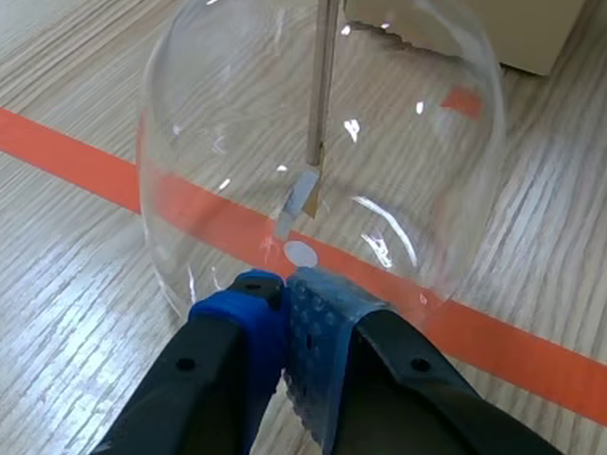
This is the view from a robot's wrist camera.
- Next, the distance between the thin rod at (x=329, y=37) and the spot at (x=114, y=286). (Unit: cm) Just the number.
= 11.2
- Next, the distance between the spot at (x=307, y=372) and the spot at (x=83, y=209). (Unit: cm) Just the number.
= 12.1
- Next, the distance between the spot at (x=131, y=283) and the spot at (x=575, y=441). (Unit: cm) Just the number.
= 13.7
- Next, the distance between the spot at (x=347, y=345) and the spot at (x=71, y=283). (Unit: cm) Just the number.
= 11.3
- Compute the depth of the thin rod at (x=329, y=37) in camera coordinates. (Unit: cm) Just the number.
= 12.3
